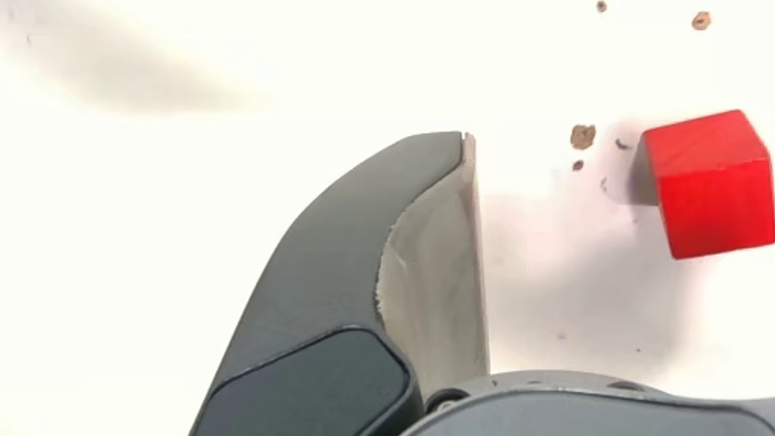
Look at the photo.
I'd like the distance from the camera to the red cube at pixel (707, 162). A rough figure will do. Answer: That's 8 inches.
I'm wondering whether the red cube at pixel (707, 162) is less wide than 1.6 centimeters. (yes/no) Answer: no
